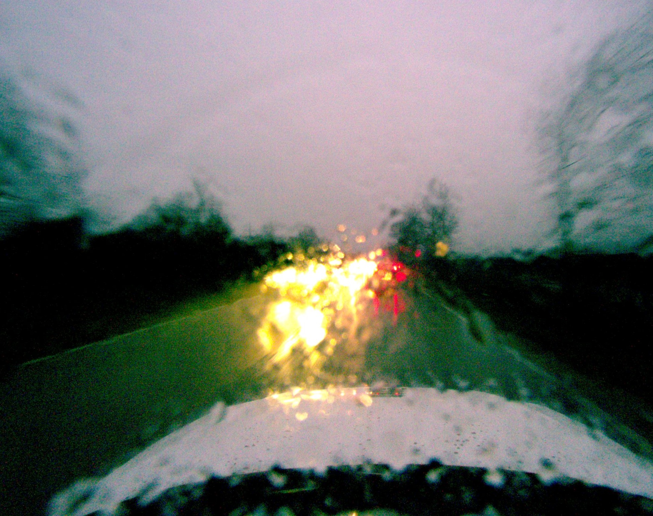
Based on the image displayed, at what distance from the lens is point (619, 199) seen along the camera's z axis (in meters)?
9.87

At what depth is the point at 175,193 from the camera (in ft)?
67.8

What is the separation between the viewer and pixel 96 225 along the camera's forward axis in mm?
17119

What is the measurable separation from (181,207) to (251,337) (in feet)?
52.6

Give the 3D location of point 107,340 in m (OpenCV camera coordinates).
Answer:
(-4.35, 1.65, 7.56)

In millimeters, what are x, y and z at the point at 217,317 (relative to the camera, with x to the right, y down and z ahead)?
(-3037, 1679, 10172)

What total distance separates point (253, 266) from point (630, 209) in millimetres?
24339

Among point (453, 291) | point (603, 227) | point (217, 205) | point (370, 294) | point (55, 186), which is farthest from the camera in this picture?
point (217, 205)

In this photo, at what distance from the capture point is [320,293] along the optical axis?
56.3 ft

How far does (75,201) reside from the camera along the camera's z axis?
13.2m

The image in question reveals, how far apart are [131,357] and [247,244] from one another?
24.9m

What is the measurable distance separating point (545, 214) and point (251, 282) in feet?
62.4

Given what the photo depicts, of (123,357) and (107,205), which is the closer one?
(123,357)

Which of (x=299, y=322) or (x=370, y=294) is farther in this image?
(x=370, y=294)

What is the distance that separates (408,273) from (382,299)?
2.10 meters

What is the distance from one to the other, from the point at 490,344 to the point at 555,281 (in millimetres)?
7661

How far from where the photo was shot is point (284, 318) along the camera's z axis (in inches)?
365

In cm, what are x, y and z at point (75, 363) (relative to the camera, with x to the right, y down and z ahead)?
(-388, 165, 595)

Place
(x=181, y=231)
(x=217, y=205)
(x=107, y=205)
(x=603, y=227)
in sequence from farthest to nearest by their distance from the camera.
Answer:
(x=217, y=205)
(x=181, y=231)
(x=107, y=205)
(x=603, y=227)

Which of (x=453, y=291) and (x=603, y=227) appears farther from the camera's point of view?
(x=453, y=291)

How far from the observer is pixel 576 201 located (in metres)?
11.2

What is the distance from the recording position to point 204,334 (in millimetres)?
7617

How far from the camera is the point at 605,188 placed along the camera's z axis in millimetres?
9512
